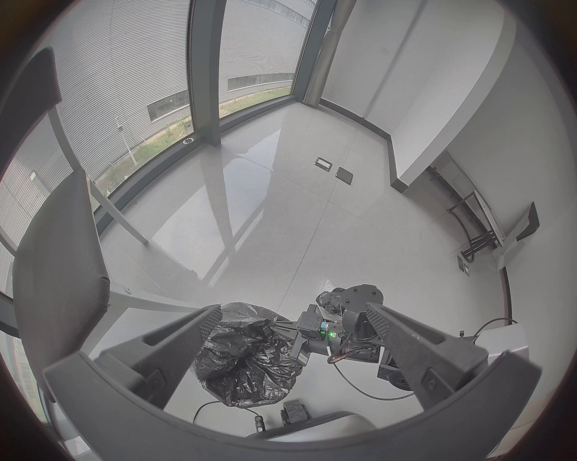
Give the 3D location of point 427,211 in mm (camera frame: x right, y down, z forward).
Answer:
(1349, -193, 1178)

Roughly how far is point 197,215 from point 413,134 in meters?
1.850

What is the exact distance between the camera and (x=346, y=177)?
102.7 centimetres

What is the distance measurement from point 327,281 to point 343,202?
0.490 metres

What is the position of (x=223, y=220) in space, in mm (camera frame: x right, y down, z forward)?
(-286, -49, 657)

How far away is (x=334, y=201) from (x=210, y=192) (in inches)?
26.37

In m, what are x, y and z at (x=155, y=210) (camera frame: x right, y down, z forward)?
(-0.621, -0.098, 0.588)

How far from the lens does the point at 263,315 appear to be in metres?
0.310

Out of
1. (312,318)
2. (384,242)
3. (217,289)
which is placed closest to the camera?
(312,318)

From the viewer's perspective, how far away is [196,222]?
0.620 metres

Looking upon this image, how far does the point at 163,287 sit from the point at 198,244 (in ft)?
0.721

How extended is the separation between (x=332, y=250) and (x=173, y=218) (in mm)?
748

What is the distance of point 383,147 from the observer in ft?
5.178

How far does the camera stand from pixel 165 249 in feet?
1.733

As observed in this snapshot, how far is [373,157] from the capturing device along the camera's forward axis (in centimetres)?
134.1

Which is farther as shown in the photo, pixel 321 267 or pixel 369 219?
pixel 369 219

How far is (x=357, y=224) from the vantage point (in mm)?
835

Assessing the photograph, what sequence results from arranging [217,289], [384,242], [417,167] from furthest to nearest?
[417,167] → [384,242] → [217,289]

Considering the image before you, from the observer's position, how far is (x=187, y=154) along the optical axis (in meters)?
0.788

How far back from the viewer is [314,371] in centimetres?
45.3

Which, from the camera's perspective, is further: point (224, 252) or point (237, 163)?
point (237, 163)

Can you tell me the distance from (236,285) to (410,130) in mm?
2003

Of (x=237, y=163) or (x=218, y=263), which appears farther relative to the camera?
(x=237, y=163)
